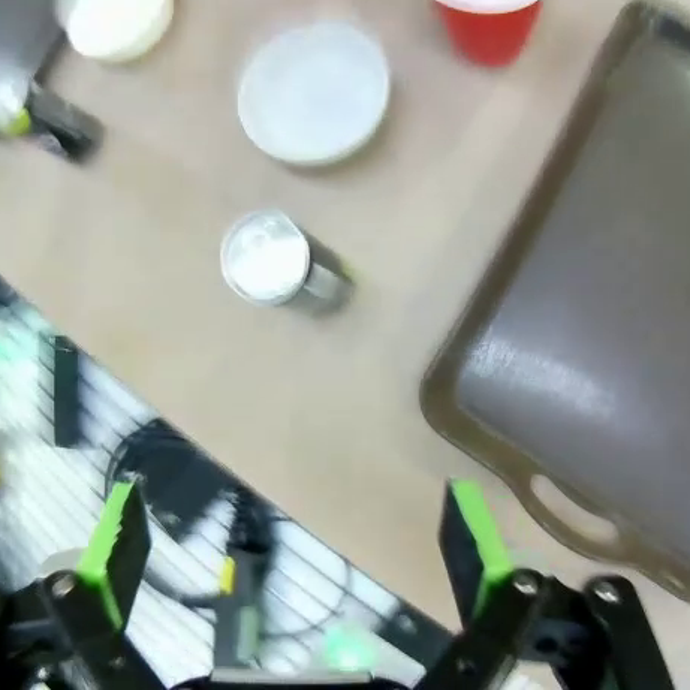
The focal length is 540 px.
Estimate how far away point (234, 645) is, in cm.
52.8
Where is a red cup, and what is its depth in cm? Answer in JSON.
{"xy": [491, 39], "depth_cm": 31.7}
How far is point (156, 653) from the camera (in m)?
0.628
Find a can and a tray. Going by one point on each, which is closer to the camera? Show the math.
Can: pixel (274, 264), depth ≈ 30.2 cm
Tray: pixel (594, 371), depth ≈ 33.7 cm
Comparison: 30.2 < 33.7
Answer: can
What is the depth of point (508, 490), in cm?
35.7
